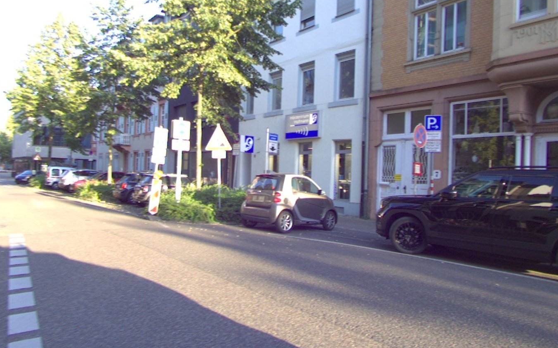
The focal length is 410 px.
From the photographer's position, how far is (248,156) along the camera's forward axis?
22271mm

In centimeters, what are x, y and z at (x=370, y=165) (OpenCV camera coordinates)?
(330, -29, 1558)

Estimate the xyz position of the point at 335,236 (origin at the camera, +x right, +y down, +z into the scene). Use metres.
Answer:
(1.35, 1.47, 10.31)

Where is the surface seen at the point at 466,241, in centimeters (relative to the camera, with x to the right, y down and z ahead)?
(332, 118, 779)

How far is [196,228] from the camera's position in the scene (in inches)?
412

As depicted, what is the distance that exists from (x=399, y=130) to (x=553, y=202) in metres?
9.68

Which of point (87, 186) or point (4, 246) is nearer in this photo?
point (4, 246)

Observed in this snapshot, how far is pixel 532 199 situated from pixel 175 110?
24.0m

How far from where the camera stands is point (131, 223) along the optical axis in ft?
35.8

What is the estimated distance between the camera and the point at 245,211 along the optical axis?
1153 centimetres

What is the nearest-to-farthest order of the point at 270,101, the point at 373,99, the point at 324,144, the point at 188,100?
the point at 373,99 → the point at 324,144 → the point at 270,101 → the point at 188,100

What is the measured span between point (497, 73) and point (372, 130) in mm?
4890

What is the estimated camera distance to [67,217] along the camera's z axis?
11632 millimetres

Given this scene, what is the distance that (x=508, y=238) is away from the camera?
733cm

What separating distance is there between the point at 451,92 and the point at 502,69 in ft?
7.75

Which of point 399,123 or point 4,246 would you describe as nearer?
point 4,246

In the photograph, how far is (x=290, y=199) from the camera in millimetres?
10913

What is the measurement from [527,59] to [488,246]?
5.62m

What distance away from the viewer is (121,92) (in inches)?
838

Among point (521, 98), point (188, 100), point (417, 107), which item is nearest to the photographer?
point (521, 98)

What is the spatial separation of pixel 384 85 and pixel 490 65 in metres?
4.17

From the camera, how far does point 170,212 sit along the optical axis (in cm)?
1278

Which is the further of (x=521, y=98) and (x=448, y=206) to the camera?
(x=521, y=98)
